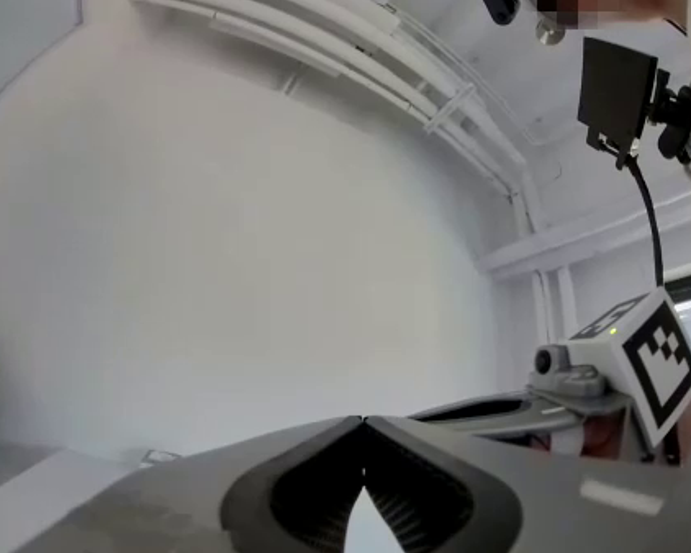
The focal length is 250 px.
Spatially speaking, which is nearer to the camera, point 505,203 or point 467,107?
point 467,107

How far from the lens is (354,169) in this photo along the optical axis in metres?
1.419

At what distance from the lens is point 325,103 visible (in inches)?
58.07

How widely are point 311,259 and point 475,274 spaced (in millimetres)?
1283

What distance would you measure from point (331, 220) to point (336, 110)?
34.63 inches

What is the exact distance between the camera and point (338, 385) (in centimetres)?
102.5

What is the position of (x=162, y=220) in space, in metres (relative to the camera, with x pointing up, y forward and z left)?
(0.235, 0.867, 0.739)

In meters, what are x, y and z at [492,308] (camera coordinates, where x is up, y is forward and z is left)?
(-0.241, 1.730, -1.134)

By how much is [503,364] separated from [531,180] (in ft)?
4.861

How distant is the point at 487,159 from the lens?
5.384ft

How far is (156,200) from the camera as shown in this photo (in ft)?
2.853

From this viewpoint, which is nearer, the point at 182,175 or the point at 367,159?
the point at 182,175

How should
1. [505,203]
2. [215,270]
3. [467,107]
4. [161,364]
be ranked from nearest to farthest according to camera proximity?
[161,364]
[215,270]
[467,107]
[505,203]

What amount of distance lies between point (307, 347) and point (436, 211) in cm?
130.6

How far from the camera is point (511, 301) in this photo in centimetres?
187.7

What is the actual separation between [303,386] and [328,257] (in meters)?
0.596

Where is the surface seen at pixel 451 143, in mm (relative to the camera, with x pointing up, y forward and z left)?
(971, 1585, -754)

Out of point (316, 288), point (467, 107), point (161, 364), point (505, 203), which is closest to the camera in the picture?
point (161, 364)

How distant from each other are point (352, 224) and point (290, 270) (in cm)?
43.8

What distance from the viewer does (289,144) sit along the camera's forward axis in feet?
4.097

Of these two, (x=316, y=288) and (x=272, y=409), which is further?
(x=316, y=288)

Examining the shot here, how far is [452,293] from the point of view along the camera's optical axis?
1.540 m

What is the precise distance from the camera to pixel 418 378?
1.232 m
